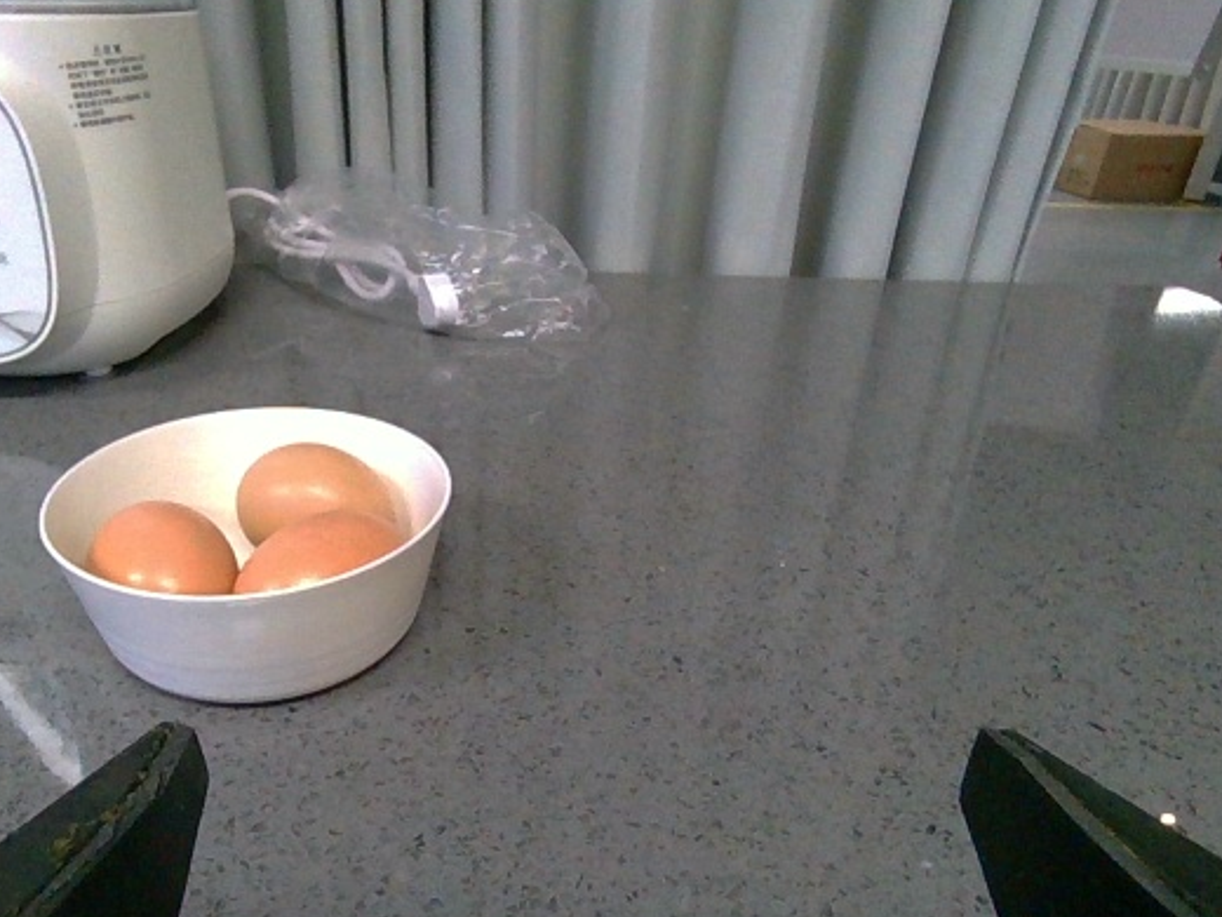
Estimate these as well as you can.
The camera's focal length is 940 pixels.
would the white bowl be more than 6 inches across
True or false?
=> false
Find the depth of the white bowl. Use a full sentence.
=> The distance between the lens and the white bowl is 9.6 inches.
